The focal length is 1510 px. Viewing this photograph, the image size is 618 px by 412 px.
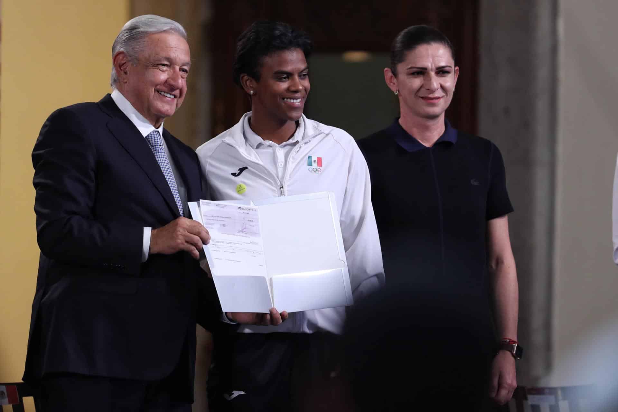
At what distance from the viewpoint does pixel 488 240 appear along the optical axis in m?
5.26

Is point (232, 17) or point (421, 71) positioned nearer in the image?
point (421, 71)

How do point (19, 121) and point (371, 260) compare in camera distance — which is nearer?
point (371, 260)

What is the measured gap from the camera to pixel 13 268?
243 inches

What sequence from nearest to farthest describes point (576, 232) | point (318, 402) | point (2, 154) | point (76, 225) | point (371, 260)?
1. point (318, 402)
2. point (76, 225)
3. point (371, 260)
4. point (2, 154)
5. point (576, 232)

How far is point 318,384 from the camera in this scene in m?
2.26

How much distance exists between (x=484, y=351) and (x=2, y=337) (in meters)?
4.25

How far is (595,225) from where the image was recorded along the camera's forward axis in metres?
9.44

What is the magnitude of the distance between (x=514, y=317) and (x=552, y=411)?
352mm

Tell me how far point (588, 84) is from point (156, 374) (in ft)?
20.0

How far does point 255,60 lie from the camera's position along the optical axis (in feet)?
15.7

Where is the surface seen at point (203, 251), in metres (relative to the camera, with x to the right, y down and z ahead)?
(-0.30, 0.13, 4.29)

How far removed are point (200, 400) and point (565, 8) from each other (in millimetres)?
3355

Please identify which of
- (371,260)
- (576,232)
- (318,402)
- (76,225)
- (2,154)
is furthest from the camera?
(576,232)

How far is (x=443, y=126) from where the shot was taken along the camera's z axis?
5332 millimetres

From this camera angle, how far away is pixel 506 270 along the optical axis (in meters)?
5.16

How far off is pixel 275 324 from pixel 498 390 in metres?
0.94

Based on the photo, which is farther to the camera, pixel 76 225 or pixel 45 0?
pixel 45 0

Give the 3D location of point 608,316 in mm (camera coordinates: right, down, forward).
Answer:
(1875, 693, 9484)

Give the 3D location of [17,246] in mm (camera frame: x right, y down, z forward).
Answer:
(-1187, 165, 6168)

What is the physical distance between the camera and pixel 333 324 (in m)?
4.66

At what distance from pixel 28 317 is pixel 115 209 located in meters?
2.43

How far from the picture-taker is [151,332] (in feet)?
13.0
